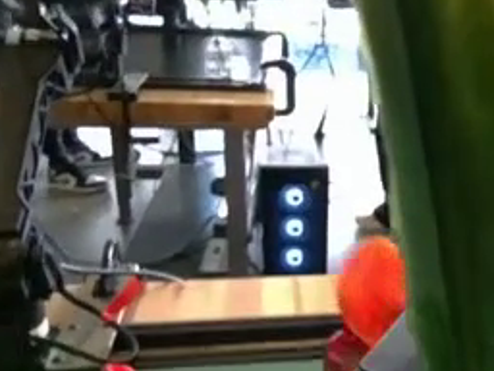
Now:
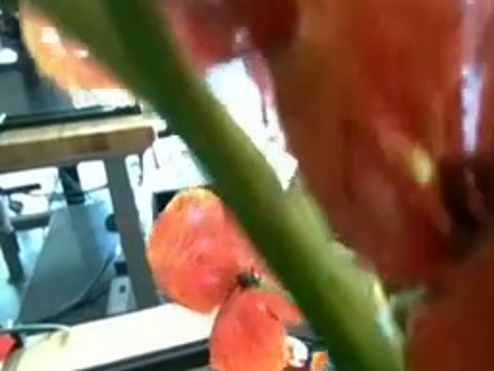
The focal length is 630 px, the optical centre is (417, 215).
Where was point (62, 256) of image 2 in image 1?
[169, 209]
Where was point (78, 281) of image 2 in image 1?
[179, 234]
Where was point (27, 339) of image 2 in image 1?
[147, 283]
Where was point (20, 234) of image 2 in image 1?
[134, 182]
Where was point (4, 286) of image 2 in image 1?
[113, 226]
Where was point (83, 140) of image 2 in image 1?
[211, 108]
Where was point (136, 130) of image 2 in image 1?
[258, 107]
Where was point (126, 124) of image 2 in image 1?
[250, 100]
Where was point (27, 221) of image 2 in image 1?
[143, 171]
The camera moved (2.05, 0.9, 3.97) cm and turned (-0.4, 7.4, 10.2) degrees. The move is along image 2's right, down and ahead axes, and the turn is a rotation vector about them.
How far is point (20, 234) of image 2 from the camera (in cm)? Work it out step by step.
Match in image 1: (134, 182)
Lens distortion: small
Corrected for the turn = (134, 182) rotated by (0.4, -7.4, -10.2) degrees = (28, 237)
Disparity in x = 28 - 20 = 8 px, too small to triangulate
Depth ≈ 250.0 cm
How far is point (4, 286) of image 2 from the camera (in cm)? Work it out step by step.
Match in image 1: (113, 226)
Lens distortion: small
Corrected for the turn = (113, 226) rotated by (0.4, -7.4, -10.2) degrees = (13, 288)
Disparity in x = 13 - 4 = 9 px, too small to triangulate
Depth ≈ 217.1 cm
